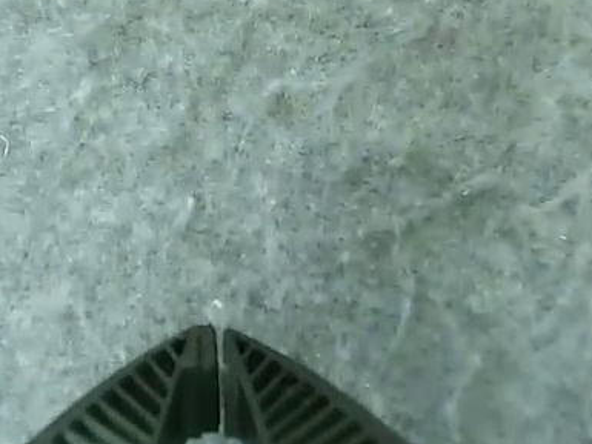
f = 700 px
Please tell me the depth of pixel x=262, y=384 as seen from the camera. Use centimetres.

Its depth is about 11.6 centimetres.

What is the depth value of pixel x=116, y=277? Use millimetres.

154 millimetres or so.

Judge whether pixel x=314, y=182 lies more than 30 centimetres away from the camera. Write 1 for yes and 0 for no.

0

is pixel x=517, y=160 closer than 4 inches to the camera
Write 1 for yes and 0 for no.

0

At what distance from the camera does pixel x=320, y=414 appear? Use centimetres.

Roughly 10.5 centimetres.

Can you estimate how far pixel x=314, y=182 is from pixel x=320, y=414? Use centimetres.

Roughly 6.5 centimetres in a straight line.

